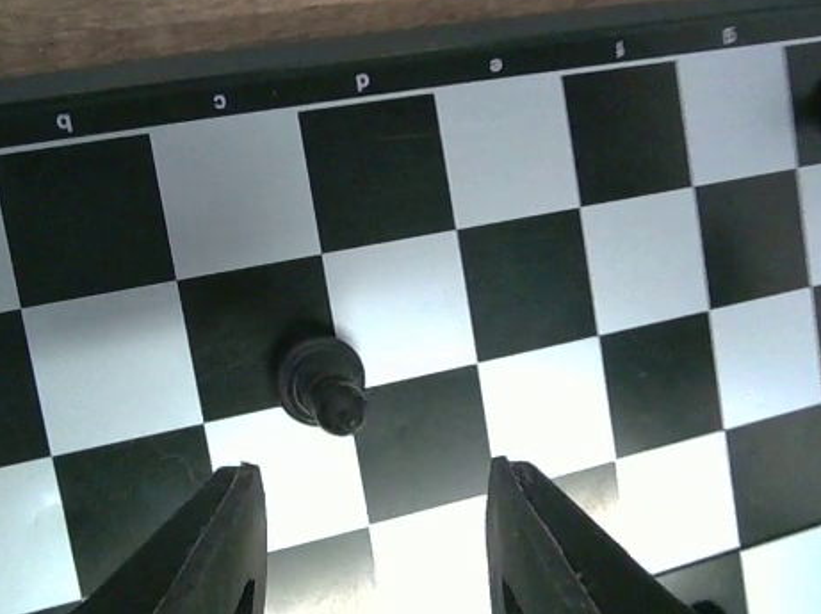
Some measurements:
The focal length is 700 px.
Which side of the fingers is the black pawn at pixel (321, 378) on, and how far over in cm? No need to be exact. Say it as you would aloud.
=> left: one centimetre
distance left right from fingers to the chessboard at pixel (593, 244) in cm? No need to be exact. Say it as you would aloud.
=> right: five centimetres
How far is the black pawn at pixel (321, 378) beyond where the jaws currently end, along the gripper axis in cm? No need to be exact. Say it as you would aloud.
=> five centimetres
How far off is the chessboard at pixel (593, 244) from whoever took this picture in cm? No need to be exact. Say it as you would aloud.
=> seventeen centimetres
